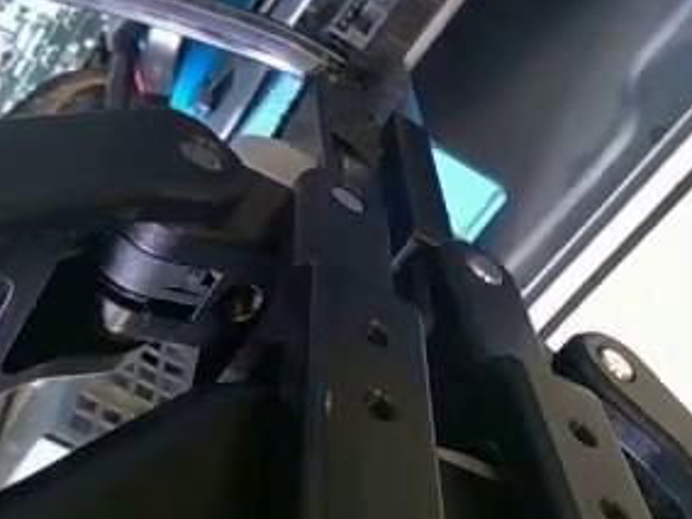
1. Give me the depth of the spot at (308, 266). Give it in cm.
About 9.9 cm.
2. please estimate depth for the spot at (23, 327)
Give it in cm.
Roughly 9.8 cm.
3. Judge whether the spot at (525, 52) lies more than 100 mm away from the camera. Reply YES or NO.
YES
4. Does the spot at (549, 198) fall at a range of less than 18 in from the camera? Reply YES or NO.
YES
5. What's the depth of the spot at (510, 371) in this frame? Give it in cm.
Close to 9.9 cm.
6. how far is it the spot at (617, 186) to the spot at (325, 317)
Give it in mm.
approx 114 mm
